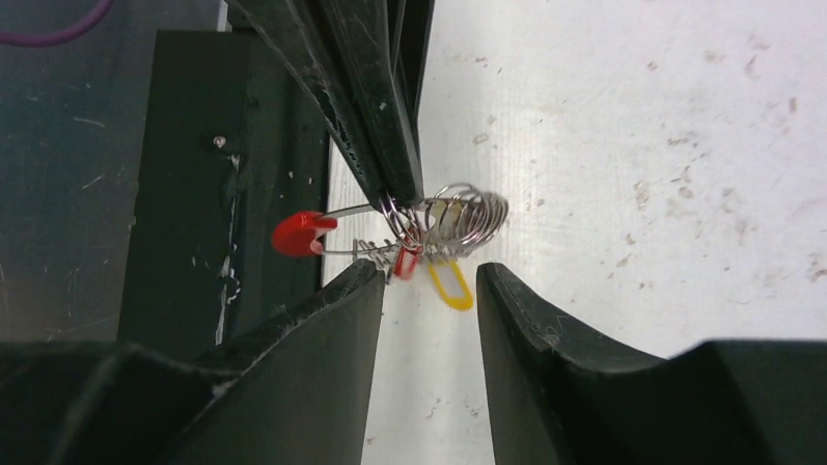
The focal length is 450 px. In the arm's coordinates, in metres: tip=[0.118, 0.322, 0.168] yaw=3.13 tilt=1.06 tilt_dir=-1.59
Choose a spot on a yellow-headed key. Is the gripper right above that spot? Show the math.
Yellow-headed key: pixel (451, 292)
Spot straight below the gripper: (429, 286)
Error right in the image ≈ 0.015 m
Error up in the image ≈ -0.004 m
Image right, in the arm's axes = (cos(yaw), sin(yaw)) = (cos(3.13), sin(3.13)) = (-1.000, 0.012)
Image up, in the arm's axes = (-sin(yaw), cos(yaw)) = (-0.012, -1.000)
Move = error right × image right + error up × image up = 0.015 × (-1.000, 0.012) + (-0.004) × (-0.012, -1.000) = (-0.015, 0.004) m
New position = tip + move = (0.118, 0.322) + (-0.015, 0.004) = (0.103, 0.326) m
Length of the move = √((-0.015)² + 0.004²) = 0.016 m
Lined up (within 0.02 m)? 0.016 < 0.02, so yes
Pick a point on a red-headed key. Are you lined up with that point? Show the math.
Red-headed key: pixel (303, 233)
Spot straight below the gripper: (429, 286)
Error right in the image ≈ -0.048 m
Error up in the image ≈ 0.015 m
Image right, in the arm's axes = (cos(yaw), sin(yaw)) = (cos(3.13), sin(3.13)) = (-1.000, 0.012)
Image up, in the arm's axes = (-sin(yaw), cos(yaw)) = (-0.012, -1.000)
Move = error right × image right + error up × image up = -0.048 × (-1.000, 0.012) + 0.015 × (-0.012, -1.000) = (0.048, -0.016) m
New position = tip + move = (0.118, 0.322) + (0.048, -0.016) = (0.166, 0.306) m
Length of the move = √(0.048² + (-0.016)²) = 0.051 m
Lined up (within 0.02 m)? 0.051 ≥ 0.02, so no
